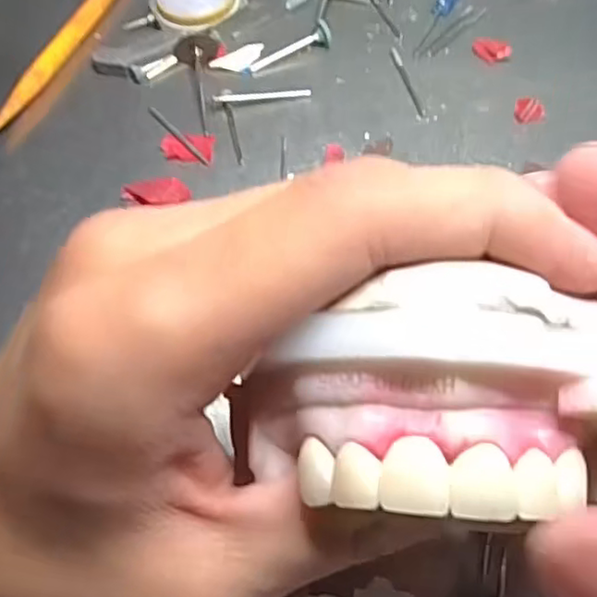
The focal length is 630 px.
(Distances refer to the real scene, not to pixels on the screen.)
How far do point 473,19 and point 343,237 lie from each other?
0.260 metres

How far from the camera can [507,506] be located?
84mm

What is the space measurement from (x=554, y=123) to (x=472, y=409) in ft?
0.702

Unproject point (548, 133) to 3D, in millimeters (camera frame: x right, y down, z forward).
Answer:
(104, -69, 263)

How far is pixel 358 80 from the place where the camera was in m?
0.284

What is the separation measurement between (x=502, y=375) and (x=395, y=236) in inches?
0.96

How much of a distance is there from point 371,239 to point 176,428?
0.129ft

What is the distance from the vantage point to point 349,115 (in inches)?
10.75

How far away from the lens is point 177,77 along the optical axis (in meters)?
0.291

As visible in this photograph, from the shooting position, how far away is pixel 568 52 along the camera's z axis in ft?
0.946

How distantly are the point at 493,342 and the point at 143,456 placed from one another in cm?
5.2

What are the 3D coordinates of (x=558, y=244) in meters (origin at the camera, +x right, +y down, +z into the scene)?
(0.038, -0.008, 0.092)

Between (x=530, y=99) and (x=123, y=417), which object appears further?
(x=530, y=99)

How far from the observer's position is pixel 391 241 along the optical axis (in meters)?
0.088

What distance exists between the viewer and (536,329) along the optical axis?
0.087m

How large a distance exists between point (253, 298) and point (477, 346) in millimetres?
31

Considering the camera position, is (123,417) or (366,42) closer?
(123,417)

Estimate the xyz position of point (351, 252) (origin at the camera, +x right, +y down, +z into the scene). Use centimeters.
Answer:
(0.7, -0.6, 8.7)

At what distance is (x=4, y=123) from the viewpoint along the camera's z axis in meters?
0.274

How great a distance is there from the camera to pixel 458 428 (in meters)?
0.088
